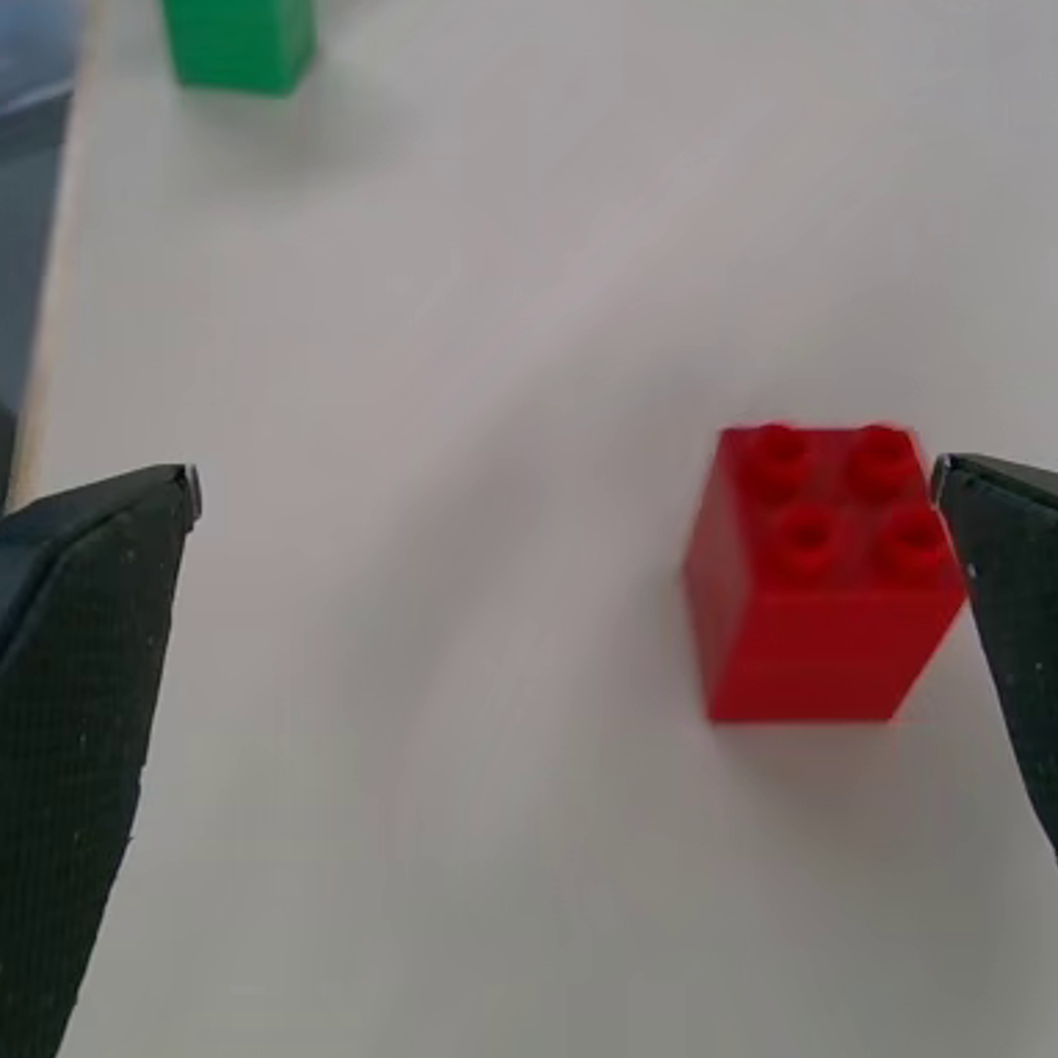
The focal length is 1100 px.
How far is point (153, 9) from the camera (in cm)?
31.8
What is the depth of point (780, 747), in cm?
17.5
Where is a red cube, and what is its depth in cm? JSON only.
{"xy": [824, 581], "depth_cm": 15.2}
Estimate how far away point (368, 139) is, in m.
0.281
